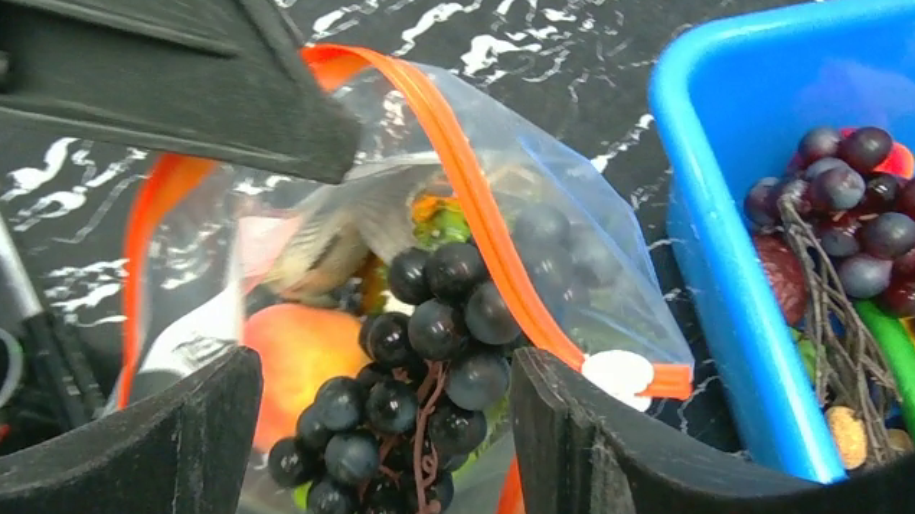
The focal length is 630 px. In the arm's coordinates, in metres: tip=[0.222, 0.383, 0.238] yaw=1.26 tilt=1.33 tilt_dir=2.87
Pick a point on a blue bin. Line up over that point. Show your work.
Blue bin: pixel (899, 58)
Going straight down, the gripper lands at: (456, 485)
Gap right in the picture ≈ 0.236 m
Gap up in the picture ≈ 0.181 m
Picture right, in the arm's axes = (cos(yaw), sin(yaw)) = (cos(1.26), sin(1.26)) = (0.306, 0.952)
Picture up, in the arm's axes = (-sin(yaw), cos(yaw)) = (-0.952, 0.306)
Move = gap right · picture right + gap up · picture up = 0.236 · (0.306, 0.952) + 0.181 · (-0.952, 0.306) = (-0.100, 0.280) m
Target = tip + move = (0.222, 0.383) + (-0.100, 0.280) = (0.122, 0.663) m
Length of the move = √((-0.100)² + 0.280²) = 0.297 m
Lined up before moving (within 0.02 m)? 0.297 ≥ 0.02, so no
